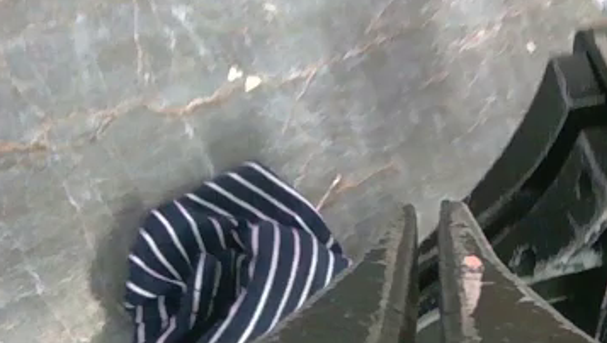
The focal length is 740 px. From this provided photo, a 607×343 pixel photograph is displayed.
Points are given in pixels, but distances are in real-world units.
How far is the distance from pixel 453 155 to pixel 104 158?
0.489ft

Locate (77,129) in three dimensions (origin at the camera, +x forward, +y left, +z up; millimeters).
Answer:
(239, 67, 13)

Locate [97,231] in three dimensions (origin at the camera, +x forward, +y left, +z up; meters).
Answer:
(0.238, 0.060, -0.018)

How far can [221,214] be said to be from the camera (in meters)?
0.24

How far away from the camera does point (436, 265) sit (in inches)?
8.81

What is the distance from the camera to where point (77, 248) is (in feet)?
0.77

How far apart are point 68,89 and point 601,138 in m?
0.16

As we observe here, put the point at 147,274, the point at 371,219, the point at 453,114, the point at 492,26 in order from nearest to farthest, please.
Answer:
the point at 147,274, the point at 371,219, the point at 453,114, the point at 492,26

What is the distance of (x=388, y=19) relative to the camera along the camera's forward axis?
0.31 meters

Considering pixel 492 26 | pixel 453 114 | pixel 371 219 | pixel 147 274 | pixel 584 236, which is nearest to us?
pixel 584 236

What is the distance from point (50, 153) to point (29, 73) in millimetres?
24

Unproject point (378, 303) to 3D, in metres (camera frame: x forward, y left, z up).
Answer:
(0.094, -0.010, -0.017)

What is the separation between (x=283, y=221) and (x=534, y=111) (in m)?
0.09

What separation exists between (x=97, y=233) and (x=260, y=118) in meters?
0.07

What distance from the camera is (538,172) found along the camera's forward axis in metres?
0.20

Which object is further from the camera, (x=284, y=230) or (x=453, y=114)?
(x=453, y=114)

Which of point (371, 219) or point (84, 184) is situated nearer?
point (84, 184)

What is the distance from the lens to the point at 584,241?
0.17 m

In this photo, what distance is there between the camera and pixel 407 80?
0.31 meters

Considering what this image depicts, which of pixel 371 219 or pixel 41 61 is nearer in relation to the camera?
pixel 41 61

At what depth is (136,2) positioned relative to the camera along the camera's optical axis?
0.832ft

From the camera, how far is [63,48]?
0.24 metres

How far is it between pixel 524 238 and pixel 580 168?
0.105ft
